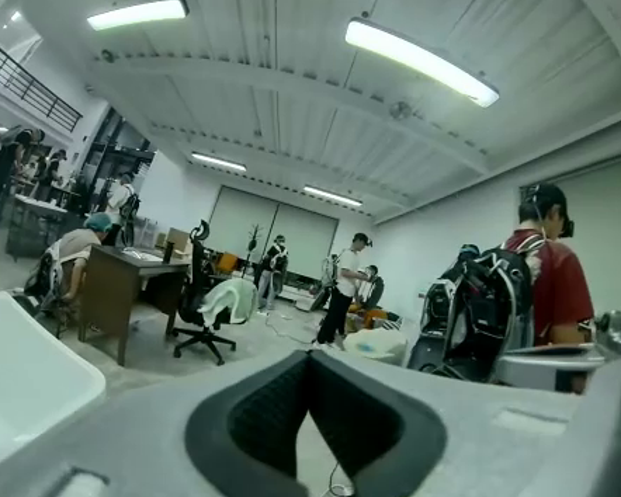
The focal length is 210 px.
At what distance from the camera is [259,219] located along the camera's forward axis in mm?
4535

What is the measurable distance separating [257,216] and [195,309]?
10.535ft

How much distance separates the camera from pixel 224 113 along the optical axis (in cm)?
266.9

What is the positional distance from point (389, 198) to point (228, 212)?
337.5 centimetres

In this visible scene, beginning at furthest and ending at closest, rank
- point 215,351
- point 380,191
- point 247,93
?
point 380,191
point 247,93
point 215,351

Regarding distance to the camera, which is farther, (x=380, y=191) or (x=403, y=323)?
(x=380, y=191)

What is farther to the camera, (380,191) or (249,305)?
(380,191)

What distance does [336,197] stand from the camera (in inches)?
156.01

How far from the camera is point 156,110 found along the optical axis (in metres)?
2.75

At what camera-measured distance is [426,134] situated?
1892 mm

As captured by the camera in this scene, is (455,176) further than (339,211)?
No

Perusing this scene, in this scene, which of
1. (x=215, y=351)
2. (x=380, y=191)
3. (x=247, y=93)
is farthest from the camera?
(x=380, y=191)

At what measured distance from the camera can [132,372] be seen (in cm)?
106.5

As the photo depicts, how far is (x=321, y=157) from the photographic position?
3.40m

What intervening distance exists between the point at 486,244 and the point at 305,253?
10.976 feet

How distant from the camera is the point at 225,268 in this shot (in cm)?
477.0

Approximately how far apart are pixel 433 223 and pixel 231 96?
3483 millimetres

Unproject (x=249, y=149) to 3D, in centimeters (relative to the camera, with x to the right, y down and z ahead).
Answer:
(-111.0, -180.9, 358.5)

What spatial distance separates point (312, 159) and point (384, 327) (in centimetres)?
301.1

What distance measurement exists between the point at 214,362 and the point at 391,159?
3267 mm

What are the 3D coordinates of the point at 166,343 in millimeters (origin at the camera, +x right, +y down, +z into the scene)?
(-1294, 855, 1598)

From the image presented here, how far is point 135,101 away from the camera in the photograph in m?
2.50

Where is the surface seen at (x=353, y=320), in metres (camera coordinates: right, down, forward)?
(0.738, 1.249, 3.508)
